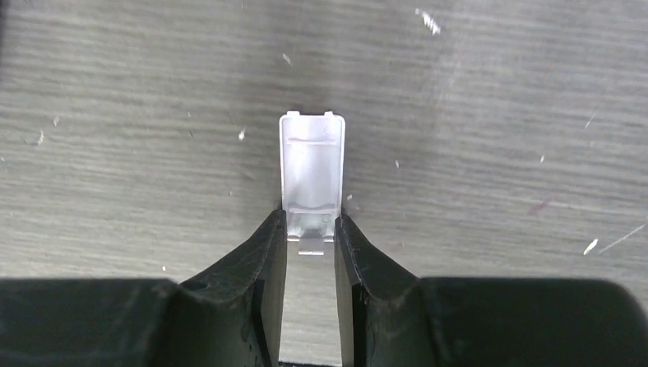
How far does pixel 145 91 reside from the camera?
0.127 meters

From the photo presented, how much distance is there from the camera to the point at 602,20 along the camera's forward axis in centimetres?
11.7

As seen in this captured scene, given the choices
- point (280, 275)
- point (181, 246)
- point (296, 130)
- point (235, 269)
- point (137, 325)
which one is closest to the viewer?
point (137, 325)

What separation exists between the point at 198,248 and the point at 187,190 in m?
0.029

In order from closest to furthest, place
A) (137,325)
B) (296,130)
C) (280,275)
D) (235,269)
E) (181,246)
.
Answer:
(137,325) → (235,269) → (280,275) → (296,130) → (181,246)

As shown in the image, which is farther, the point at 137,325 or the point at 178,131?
the point at 178,131

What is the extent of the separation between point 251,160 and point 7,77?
9.1 centimetres

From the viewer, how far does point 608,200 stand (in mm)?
148

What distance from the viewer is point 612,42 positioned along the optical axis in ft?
0.393

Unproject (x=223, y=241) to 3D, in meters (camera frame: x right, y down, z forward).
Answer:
(-0.045, 0.026, 0.157)

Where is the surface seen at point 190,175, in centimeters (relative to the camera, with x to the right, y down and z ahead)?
(-5.4, -0.3, 14.3)

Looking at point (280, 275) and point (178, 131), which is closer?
point (280, 275)

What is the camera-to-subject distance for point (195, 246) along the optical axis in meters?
0.159

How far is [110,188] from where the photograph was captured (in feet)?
0.476

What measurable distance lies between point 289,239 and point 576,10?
132 millimetres

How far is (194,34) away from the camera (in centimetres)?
11.8

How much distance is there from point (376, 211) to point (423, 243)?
0.091 feet

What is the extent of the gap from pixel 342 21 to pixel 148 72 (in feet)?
0.229

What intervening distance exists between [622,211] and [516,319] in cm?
16.0

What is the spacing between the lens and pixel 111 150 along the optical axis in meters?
0.137

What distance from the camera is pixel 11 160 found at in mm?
139

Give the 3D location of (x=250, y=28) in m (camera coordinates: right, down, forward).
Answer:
(-0.025, -0.052, 0.117)

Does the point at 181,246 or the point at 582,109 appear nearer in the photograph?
the point at 582,109
